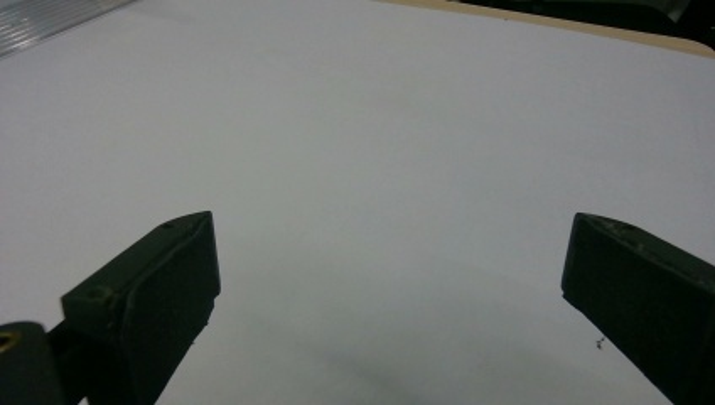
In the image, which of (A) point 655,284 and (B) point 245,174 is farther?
(B) point 245,174

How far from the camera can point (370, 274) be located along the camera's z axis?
0.529 feet

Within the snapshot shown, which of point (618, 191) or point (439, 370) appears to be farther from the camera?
point (618, 191)

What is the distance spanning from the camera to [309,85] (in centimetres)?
26.5

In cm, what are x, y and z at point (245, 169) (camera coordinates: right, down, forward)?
(-6.3, -1.8, 20.6)

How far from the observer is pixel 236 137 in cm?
22.5

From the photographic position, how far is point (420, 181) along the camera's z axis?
0.656 ft

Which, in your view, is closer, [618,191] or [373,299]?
[373,299]

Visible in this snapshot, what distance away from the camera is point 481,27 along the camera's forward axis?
0.330 m

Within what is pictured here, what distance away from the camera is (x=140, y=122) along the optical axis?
235mm

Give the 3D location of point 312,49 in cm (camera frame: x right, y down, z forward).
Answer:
(-3.6, -12.5, 30.2)

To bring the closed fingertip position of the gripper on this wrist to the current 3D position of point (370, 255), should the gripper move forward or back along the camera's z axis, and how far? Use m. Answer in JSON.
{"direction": "forward", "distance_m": 0.056}

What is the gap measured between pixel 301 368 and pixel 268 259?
0.169 feet

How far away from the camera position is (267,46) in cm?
30.6

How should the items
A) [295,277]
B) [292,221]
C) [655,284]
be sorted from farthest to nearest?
1. [292,221]
2. [295,277]
3. [655,284]

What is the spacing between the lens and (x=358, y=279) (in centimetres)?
15.9

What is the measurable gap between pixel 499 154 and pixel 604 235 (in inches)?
5.61

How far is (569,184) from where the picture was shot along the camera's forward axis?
7.83 inches

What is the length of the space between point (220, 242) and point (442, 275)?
103mm

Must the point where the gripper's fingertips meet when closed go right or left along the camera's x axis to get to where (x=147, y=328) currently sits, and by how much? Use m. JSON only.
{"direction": "left", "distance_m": 0.043}

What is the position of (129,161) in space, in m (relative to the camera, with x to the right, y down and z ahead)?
(-0.131, -0.023, 0.209)

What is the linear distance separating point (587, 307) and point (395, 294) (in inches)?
3.13

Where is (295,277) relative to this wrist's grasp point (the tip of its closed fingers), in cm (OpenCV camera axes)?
(-3.5, 2.6, 4.7)

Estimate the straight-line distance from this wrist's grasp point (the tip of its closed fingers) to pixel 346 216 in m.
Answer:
0.072

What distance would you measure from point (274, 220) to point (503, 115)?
0.537 feet

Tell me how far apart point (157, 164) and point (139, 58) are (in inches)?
5.48

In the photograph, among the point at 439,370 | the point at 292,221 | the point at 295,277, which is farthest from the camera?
the point at 292,221
